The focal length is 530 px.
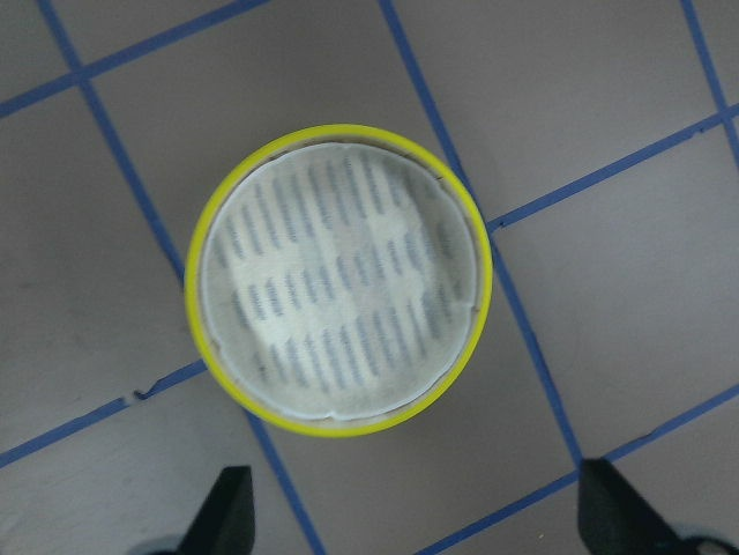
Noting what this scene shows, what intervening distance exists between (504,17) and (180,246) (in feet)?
1.05

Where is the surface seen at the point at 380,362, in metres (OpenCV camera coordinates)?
(0.003, 0.071, 0.431)

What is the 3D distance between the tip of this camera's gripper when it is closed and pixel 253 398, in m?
0.26

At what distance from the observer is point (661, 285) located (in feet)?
1.55

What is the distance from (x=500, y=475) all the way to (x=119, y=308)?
35.1cm

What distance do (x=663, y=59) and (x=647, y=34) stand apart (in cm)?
2.6

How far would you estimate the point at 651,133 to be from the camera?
1.506 feet

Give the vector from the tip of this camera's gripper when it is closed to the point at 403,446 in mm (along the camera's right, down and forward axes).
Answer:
(13, 89, 300)

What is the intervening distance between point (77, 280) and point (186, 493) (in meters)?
0.19

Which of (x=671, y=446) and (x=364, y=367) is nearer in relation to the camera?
(x=364, y=367)

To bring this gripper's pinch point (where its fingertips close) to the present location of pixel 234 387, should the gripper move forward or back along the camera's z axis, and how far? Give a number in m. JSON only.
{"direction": "forward", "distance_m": 0.235}

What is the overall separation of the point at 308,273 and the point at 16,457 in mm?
273

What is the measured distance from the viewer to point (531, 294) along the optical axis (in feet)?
1.51

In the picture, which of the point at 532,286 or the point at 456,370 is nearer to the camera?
the point at 456,370

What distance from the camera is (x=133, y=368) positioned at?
424 millimetres

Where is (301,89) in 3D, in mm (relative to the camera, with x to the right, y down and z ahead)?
(-59, -145, 421)

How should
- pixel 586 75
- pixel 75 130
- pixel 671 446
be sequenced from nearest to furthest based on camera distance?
pixel 75 130 < pixel 586 75 < pixel 671 446

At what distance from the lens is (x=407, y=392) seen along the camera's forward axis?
0.42m

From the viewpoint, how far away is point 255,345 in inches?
16.22

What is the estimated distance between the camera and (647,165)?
461 mm

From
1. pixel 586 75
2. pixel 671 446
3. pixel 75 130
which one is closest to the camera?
pixel 75 130

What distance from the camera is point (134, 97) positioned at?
40.6 cm

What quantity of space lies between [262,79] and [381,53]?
0.10 m

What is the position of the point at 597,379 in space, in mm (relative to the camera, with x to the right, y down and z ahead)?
(197, 94, 475)

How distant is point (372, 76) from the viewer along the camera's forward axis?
42.7 cm

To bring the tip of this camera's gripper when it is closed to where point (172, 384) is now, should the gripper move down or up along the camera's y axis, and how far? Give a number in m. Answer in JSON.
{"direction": "down", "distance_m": 0.029}
